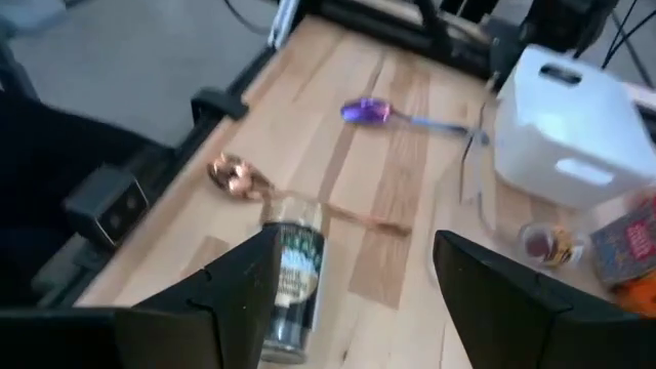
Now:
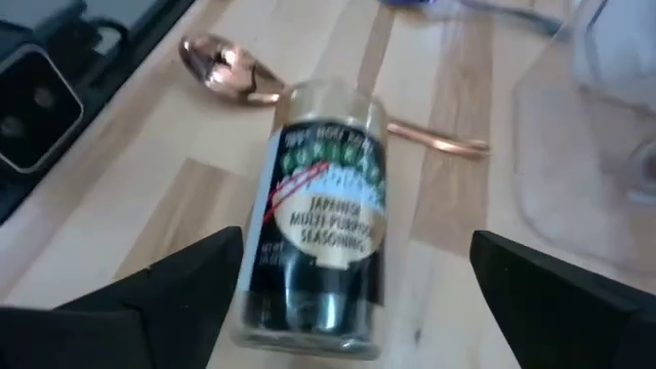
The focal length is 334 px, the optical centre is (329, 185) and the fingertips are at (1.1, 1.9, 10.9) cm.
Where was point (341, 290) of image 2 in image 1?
[287, 318]
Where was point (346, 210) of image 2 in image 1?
[291, 274]
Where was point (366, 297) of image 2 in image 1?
[300, 324]
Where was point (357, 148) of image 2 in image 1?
[302, 238]
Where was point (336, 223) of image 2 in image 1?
[285, 281]
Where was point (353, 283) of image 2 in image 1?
[293, 315]
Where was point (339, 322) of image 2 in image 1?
[285, 335]
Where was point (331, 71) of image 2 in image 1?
[306, 172]
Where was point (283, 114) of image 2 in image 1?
[267, 212]
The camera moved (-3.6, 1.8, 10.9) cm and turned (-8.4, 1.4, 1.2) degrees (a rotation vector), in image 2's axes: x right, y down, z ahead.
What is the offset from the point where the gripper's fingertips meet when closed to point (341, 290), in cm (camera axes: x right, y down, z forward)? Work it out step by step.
In image 1: (287, 318)
Lens distortion: small
Without the rotation = (287, 318) rotated by (8.4, -1.4, -1.2) degrees = (283, 265)
Shift in x = 283 - 341 = -58 px
Pixels from centre = 283 - 329 = -46 px
Depth = (focal length × move right - pixels from centre × move ahead) / shift = (334 × (-3.6) - (-46) × 10.9) / (-58) = (-1202.4 - (-501.4)) / (-58) = -701 / (-58) = 12.1 cm
Right of the camera = (x - centre x) × depth / focal length = (341 - 329) × 12.1 / 334 = 0.4 cm
Down from the camera = (y - centre y) × depth / focal length = (290 - 185) × 12.1 / 334 = 3.8 cm
Offset = (right, down, depth) - fingertips = (0.4, 3.8, 12.1) - (1.1, 1.9, 10.9) = (-0.7, 1.9, 1.2) cm
Between the fingers? no
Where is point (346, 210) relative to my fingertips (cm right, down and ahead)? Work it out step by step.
In image 1: (291, 274)
Lens distortion: small
Without the rotation = (291, 274) rotated by (8.4, -1.4, -1.2) degrees = (285, 224)
Shift in x = 285 - 346 = -61 px
Pixels from centre = 285 - 329 = -44 px
Depth = (focal length × move right - pixels from centre × move ahead) / shift = (334 × (-3.6) - (-44) × 10.9) / (-61) = (-1202.4 - (-479.6)) / (-61) = -722.8 / (-61) = 11.8 cm
Right of the camera = (x - centre x) × depth / focal length = (346 - 329) × 11.8 / 334 = 0.6 cm
Down from the camera = (y - centre y) × depth / focal length = (210 - 185) × 11.8 / 334 = 0.9 cm
Offset = (right, down, depth) - fingertips = (0.6, 0.9, 11.8) - (1.1, 1.9, 10.9) = (-0.5, -1.0, 0.9) cm
Between the fingers? maybe
